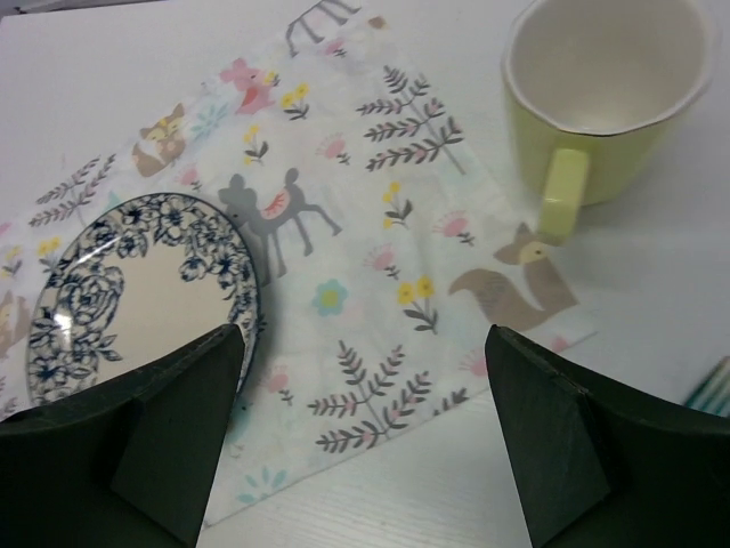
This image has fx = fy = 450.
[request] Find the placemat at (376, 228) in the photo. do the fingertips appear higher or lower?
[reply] The fingertips are lower in the photo.
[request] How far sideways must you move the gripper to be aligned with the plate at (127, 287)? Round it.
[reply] Should be 19 cm to the left.
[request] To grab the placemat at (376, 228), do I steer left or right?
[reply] Confirmed: right.
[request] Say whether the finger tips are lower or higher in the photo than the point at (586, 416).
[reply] The finger tips are higher in the photo.
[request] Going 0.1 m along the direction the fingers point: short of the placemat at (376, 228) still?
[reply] yep
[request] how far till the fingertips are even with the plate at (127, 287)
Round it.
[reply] It's 15 cm.
